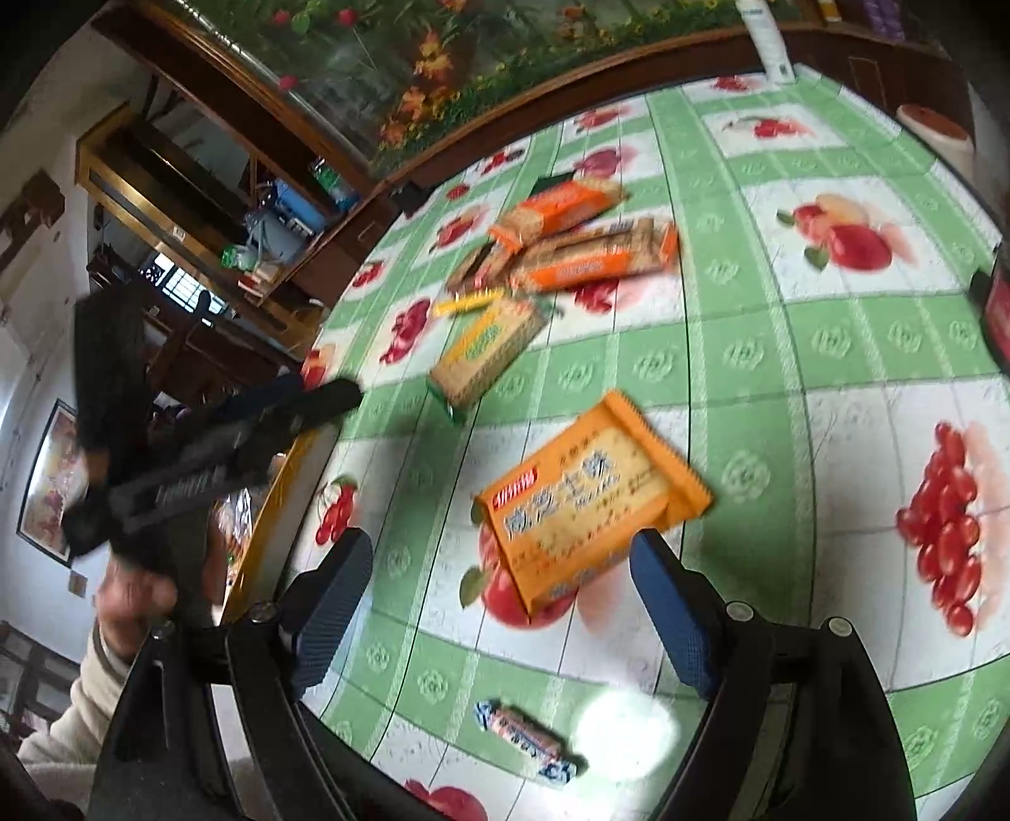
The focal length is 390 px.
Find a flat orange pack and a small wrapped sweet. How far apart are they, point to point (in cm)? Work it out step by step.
Flat orange pack: at (593, 498), depth ≈ 16.3 cm
Small wrapped sweet: at (523, 743), depth ≈ 12.6 cm
Difference across the image ≈ 11.0 cm
Depth difference = 16.3 - 12.6 = 3.7 cm
Distance = sqrt(difference across the image^2 + depth difference^2) = sqrt(11.0^2 + 3.7^2) = 11.6 cm
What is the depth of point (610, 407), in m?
0.189
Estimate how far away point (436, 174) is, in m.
1.191
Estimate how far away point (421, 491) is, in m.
0.256
